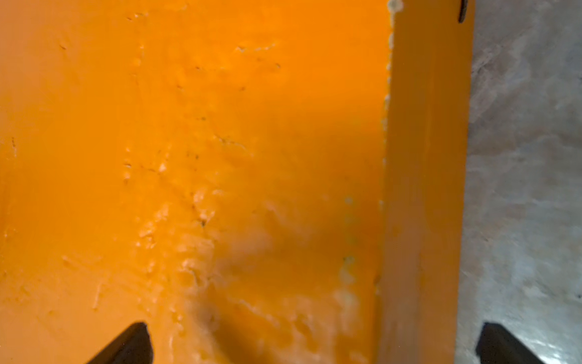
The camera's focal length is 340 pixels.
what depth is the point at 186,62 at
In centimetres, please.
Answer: Around 10.8 centimetres.
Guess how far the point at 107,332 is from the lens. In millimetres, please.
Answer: It's 149 millimetres away.
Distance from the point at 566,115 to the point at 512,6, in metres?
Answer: Estimated: 0.053 metres.
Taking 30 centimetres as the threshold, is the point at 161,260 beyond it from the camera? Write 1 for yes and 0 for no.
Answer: 0
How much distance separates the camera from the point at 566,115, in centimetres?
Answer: Close to 13.5 centimetres.
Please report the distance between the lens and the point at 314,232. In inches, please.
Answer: I'd say 3.3 inches.
